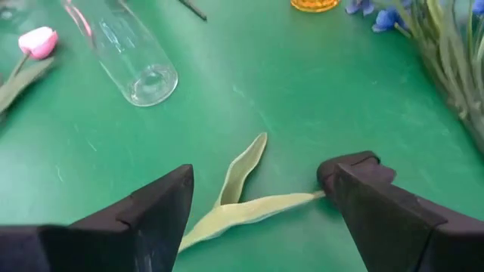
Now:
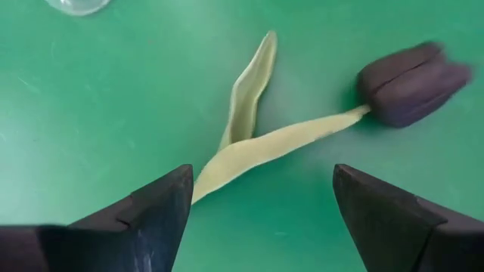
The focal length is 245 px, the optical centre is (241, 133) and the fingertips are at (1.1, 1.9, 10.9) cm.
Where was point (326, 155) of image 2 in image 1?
[295, 226]
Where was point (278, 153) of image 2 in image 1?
[254, 215]
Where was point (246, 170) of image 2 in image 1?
[231, 225]
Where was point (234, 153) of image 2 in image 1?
[223, 211]
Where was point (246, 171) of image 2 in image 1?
[231, 226]
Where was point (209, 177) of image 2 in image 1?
[202, 227]
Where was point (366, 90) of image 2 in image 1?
[321, 177]
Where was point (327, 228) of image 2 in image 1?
out of view
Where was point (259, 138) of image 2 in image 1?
[243, 203]
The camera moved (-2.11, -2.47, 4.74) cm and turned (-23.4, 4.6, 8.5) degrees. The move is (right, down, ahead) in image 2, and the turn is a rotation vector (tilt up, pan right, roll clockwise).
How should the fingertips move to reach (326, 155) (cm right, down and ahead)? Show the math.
Same point in image 1: (295, 226)
Lens distortion: small
Corrected for the turn = (295, 226) rotated by (23.4, -4.6, -8.5) degrees = (277, 115)
Disparity in x = 277 - 326 = -49 px
Pixels from centre = 277 - 241 = 36 px
Depth = (focal length × move right - pixels from centre × move ahead) / disparity = (245 × (-2.11) - 36 × 4.74) / (-49) = (-516.95 - 170.64) / (-49) = -687.59 / (-49) = 14.0 cm
Right of the camera = (x - centre x) × depth / focal length = (326 - 241) × 14.0 / 245 = 4.9 cm
Down from the camera = (y - centre y) × depth / focal length = (155 - 133) × 14.0 / 245 = 1.3 cm
From the fingertips = (right, down, depth) - fingertips = (4.9, 1.3, 14.0) - (1.1, 1.9, 10.9) = (3.8, -0.6, 3.1) cm
Is that point where the fingertips would close? no
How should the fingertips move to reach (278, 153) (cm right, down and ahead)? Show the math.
Same point in image 1: (254, 215)
Lens distortion: small
Corrected for the turn = (254, 215) rotated by (23.4, -4.6, -8.5) degrees = (238, 111)
Disparity in y = 111 - 153 = -42 px
Pixels from centre = 111 - 133 = -22 px
Depth = (focal length × move down - pixels from centre × move ahead) / disparity = (245 × (-2.47) - (-22) × 4.74) / (-42) = (-605.15 - (-104.28)) / (-42) = -500.87 / (-42) = 11.9 cm
Right of the camera = (x - centre x) × depth / focal length = (278 - 241) × 11.9 / 245 = 1.8 cm
Down from the camera = (y - centre y) × depth / focal length = (153 - 133) × 11.9 / 245 = 1.0 cm
From the fingertips = (right, down, depth) - fingertips = (1.8, 1.0, 11.9) - (1.1, 1.9, 10.9) = (0.7, -0.9, 1.0) cm
Is that point where the fingertips would close? maybe
